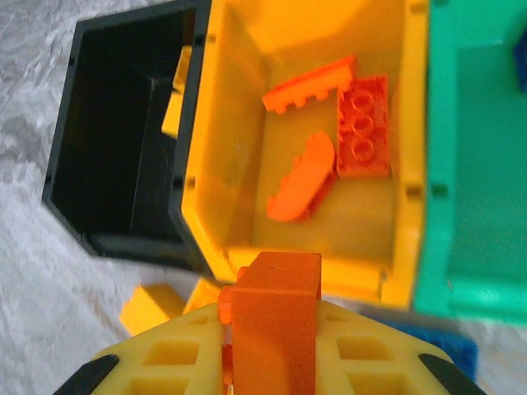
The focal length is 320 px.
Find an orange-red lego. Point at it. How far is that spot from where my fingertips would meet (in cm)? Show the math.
Where the fingertips would meet: at (268, 319), depth ≈ 9.3 cm
Orange-red lego: at (363, 155), depth ≈ 20.2 cm
Ahead = object depth − fingertip depth = 20.2 − 9.3 = 10.9 cm
Right of the fingertips ≈ 6.1 cm
Down from the fingertips ≈ -6.2 cm
Total distance = √(ahead² + right² + down²) = √(10.9² + 6.1² + (-6.2)²) = 13.9 cm
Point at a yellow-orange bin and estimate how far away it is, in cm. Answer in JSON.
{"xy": [262, 43], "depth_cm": 22.7}
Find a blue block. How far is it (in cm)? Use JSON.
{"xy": [462, 349], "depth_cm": 16.9}
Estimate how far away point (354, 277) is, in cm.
17.5
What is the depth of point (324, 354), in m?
0.063
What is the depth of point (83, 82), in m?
0.241
